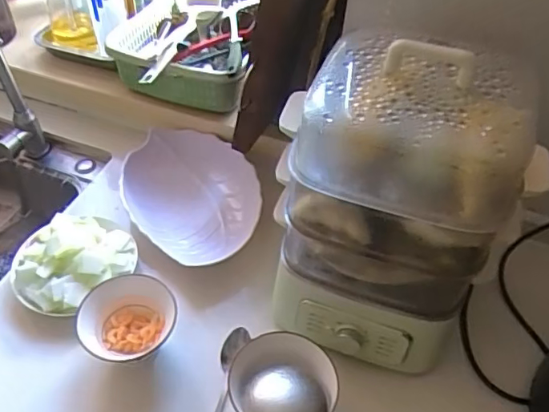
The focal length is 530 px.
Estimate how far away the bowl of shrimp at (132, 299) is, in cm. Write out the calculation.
Opposite edges: (75, 318), (177, 318)
Real size ≈ 13.0 cm
Size in pixels = 177 − 75 = 102 px
Distance = focal length × real size / size in pixels = 530 × 13.0 / 102 = 67.5 cm
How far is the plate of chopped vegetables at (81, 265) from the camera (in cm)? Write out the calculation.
Opposite edges: (17, 298), (118, 225)
Real size ≈ 17.7 cm
Size in pixels = √((118 − 17)² + (298 − 225)²) = 125 px
Distance = focal length × real size / size in pixels = 530 × 17.7 / 125 = 75.0 cm
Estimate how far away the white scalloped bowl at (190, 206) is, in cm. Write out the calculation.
Opposite edges: (121, 197), (262, 197)
Real size ≈ 22.0 cm
Size in pixels = 262 − 121 = 141 px
Distance = focal length × real size / size in pixels = 530 × 22.0 / 141 = 82.7 cm
